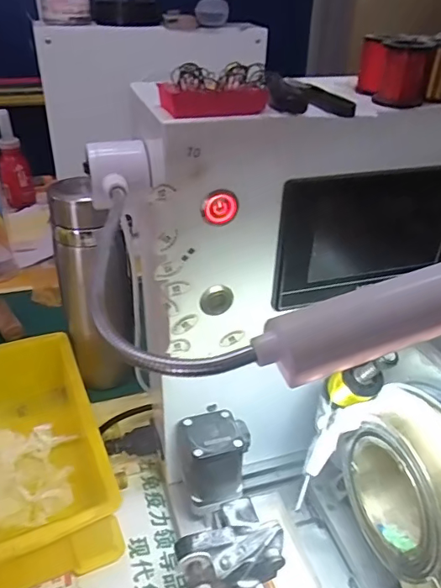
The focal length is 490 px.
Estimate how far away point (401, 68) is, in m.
0.261
